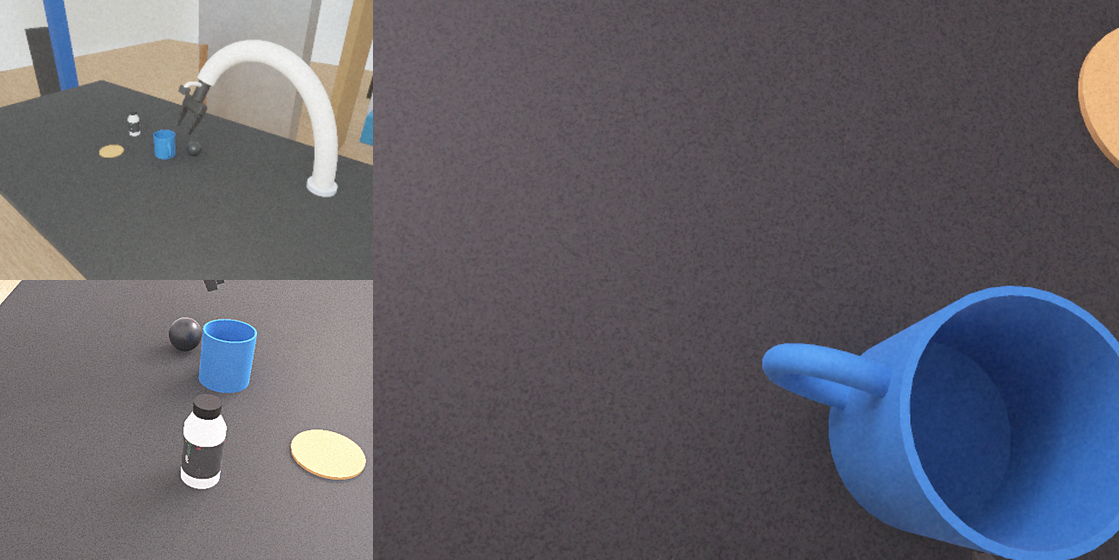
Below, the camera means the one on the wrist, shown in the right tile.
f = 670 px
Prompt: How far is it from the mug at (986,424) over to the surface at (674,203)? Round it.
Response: 6 inches

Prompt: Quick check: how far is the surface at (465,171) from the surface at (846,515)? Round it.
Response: 8 inches

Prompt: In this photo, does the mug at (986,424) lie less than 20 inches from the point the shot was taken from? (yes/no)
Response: Yes

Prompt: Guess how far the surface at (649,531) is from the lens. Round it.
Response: 10 inches

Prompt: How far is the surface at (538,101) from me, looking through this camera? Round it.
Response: 12 inches

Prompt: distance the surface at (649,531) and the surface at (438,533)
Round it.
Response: 3 inches

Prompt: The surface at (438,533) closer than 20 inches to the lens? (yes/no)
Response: Yes

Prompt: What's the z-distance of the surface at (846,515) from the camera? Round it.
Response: 10 inches

